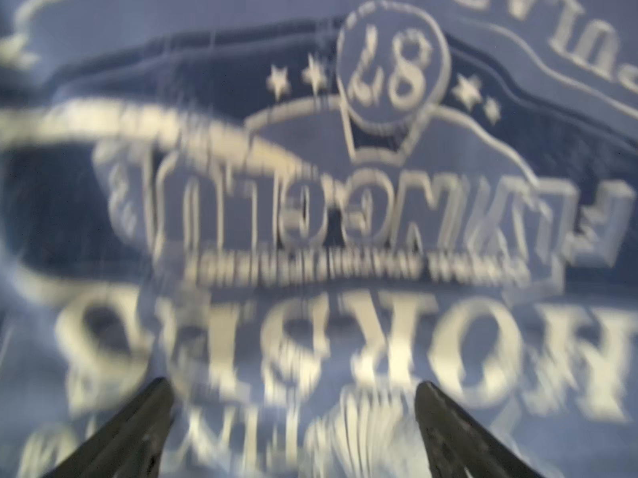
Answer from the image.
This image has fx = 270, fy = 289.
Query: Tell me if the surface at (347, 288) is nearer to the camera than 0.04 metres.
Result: no
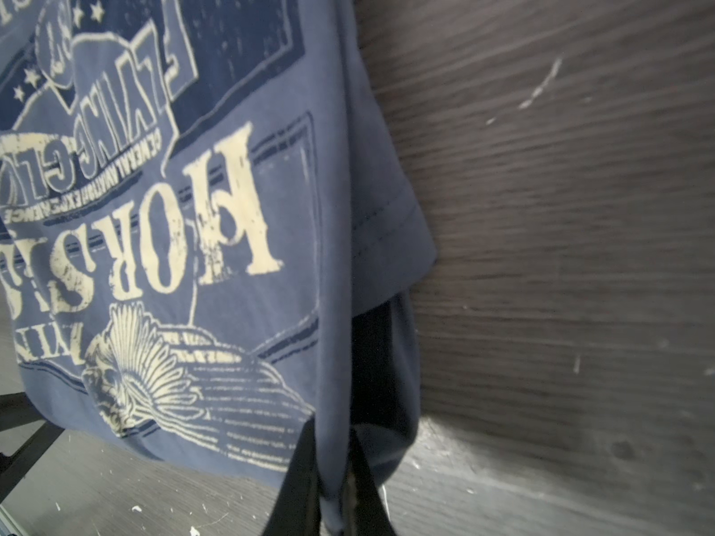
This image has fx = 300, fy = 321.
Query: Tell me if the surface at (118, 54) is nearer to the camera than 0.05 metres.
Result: no
